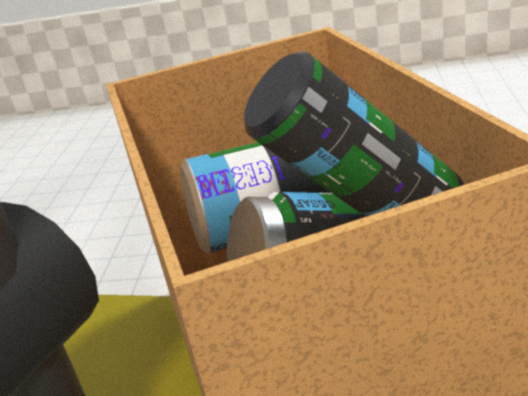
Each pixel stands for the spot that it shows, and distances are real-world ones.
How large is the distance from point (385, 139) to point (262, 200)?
9.4 centimetres

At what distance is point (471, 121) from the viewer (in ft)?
1.22

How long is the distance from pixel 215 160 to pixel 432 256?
8.18 inches

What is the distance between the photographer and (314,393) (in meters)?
0.33

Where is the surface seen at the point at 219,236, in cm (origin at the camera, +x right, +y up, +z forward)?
(-3.3, -2.8, 46.3)

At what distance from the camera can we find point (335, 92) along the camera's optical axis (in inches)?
12.61

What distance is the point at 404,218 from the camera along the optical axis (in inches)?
11.49

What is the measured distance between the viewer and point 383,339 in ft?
1.06

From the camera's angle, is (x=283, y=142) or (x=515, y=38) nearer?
(x=283, y=142)

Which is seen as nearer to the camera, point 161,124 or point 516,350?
point 516,350

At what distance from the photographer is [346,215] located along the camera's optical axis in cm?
39.8

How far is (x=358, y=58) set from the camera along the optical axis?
50.4 centimetres

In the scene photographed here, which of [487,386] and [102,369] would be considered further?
[102,369]

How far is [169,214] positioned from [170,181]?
3.4 centimetres

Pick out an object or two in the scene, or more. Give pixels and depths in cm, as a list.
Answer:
- can (341, 138): 32.3 cm

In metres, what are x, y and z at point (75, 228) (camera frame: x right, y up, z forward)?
(-0.231, -0.037, 0.776)

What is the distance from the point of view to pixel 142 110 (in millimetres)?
536

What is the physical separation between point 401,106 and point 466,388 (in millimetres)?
199
